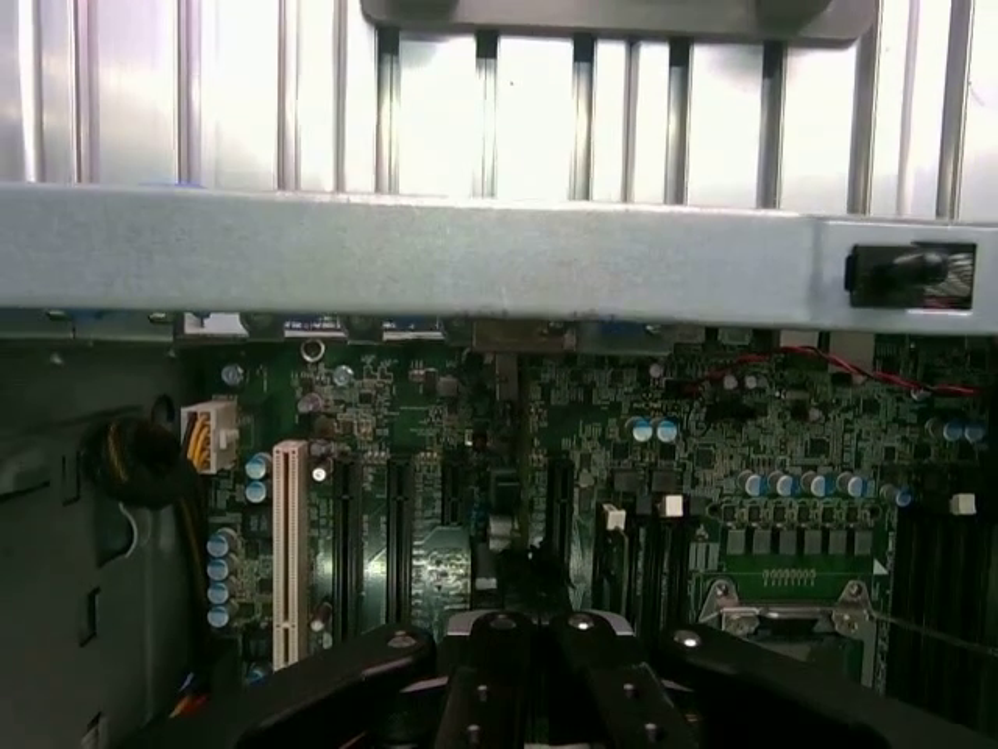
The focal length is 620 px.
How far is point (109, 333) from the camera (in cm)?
12.3
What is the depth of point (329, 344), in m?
0.232
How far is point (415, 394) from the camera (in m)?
0.235
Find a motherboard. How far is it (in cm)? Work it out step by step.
Location: (722, 479)
Edge pixels: (209, 500), (907, 510)
Span in pixels = √((907 - 209)² + (510 - 500)²) = 698 px
Actual span ≈ 27.5 cm
Depth = focal length × actual span / span in pixels = 620 × 27.5 / 698 = 24.4 cm
